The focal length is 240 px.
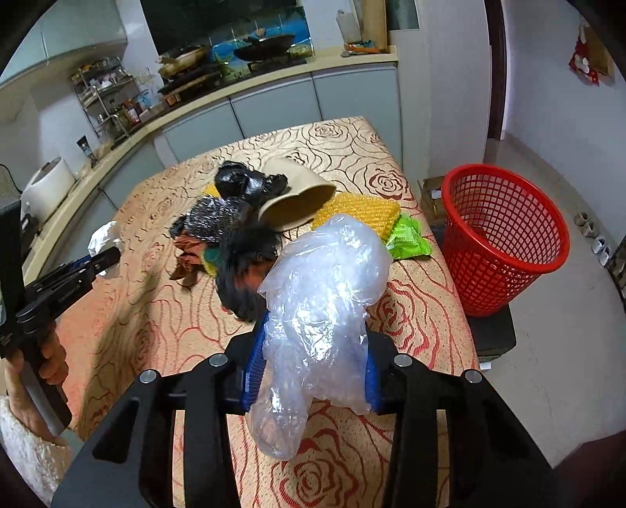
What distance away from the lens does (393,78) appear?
797 mm

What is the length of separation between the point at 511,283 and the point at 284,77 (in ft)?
3.36

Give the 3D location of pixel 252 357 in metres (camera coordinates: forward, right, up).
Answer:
(0.079, -0.021, -0.036)

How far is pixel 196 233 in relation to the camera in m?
0.20

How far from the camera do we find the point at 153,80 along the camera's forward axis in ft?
3.17

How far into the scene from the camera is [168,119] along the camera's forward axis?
0.82 metres

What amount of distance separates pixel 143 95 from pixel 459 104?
170.9cm

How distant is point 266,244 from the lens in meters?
0.18

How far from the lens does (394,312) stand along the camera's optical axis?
0.597 ft

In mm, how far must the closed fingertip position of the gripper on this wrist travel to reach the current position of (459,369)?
119

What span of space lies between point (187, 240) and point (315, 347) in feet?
0.74

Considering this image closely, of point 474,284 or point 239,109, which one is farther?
point 239,109

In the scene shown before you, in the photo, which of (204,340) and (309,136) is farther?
(309,136)

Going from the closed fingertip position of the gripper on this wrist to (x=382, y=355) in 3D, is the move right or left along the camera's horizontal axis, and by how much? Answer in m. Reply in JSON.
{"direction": "right", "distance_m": 0.024}

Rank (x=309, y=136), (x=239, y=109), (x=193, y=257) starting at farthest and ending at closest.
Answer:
(x=239, y=109)
(x=309, y=136)
(x=193, y=257)

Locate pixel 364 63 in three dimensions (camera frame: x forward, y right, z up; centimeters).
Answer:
(75.4, 22.5, 81.3)

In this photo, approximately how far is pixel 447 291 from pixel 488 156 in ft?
6.28

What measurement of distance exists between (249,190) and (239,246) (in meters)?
0.09

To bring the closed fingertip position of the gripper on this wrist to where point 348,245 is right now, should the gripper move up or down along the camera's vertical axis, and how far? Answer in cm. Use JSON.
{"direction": "up", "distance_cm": 4.1}

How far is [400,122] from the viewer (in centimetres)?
96.9

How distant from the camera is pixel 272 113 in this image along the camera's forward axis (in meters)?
0.90

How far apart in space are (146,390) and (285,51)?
4.441ft

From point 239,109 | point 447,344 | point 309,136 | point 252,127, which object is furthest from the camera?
point 252,127

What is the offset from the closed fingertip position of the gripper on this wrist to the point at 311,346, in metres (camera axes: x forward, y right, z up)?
(-0.049, -0.001, 0.005)

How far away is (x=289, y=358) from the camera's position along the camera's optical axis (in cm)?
8.0

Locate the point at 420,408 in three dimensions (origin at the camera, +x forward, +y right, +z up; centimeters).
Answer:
(5.2, 3.0, -4.2)

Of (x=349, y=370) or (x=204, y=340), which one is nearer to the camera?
(x=349, y=370)
